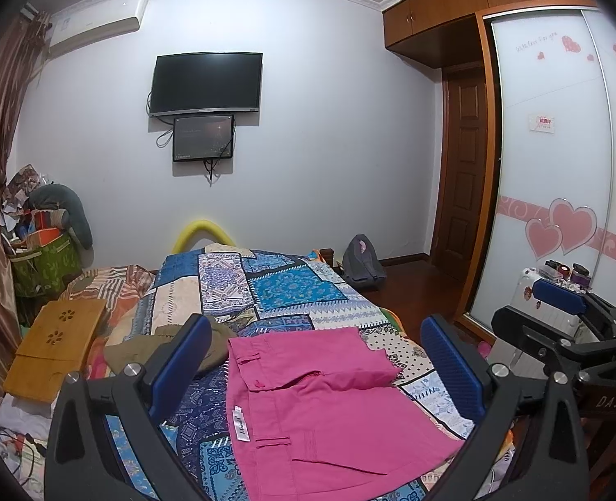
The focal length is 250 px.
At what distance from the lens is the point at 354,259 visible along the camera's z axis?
1.91 m

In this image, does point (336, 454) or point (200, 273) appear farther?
point (200, 273)

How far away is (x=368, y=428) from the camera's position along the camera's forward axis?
29.5 cm

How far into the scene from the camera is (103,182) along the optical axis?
123.4cm

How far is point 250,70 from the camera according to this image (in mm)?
1313

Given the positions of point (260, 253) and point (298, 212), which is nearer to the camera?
point (260, 253)

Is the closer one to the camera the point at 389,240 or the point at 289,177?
the point at 289,177

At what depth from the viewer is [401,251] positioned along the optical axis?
7.825ft

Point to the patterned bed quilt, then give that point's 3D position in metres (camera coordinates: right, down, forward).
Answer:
[282,288], at (-0.081, 0.121, 0.798)

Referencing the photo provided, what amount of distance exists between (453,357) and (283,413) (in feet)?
1.09

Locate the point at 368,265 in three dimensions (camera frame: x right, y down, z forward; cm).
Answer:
(45.8, 11.0, 186.5)

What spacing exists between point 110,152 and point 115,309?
3.641ft

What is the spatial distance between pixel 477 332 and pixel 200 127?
7.027 ft

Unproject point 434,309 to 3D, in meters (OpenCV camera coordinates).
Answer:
(0.923, 0.432, 1.646)

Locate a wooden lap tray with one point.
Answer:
(57, 350)

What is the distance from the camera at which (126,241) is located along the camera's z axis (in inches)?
56.23

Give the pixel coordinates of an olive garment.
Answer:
(143, 349)

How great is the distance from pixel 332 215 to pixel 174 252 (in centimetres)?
121.1

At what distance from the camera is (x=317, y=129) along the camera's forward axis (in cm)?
168.4

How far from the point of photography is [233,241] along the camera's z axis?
1.74 m
